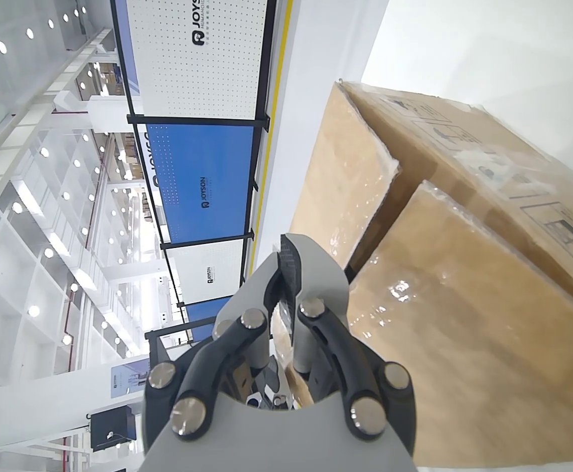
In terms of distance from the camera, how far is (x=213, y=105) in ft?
6.783

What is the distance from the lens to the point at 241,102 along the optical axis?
2139 mm

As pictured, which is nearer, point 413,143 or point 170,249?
point 413,143

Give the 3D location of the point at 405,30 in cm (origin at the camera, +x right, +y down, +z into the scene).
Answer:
(15.2, -26.2, 29.6)

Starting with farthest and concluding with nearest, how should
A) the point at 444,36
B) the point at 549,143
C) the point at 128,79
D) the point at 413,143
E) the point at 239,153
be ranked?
the point at 239,153, the point at 128,79, the point at 444,36, the point at 549,143, the point at 413,143

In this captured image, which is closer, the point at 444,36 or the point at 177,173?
the point at 444,36

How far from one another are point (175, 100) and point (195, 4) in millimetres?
674

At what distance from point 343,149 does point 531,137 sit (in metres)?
0.175

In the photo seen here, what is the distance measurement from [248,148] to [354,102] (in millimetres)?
2358

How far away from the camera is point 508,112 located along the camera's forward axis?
0.205 meters

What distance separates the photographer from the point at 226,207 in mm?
2662

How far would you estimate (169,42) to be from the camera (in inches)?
65.51

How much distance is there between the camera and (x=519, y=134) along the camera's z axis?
198 millimetres

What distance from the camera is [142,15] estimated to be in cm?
150.8

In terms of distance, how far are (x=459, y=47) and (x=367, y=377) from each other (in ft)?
1.089

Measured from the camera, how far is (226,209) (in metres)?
2.674

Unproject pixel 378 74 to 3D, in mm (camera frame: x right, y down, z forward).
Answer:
(135, -238, 353)

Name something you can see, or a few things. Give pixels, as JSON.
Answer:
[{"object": "box", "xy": [453, 301]}]
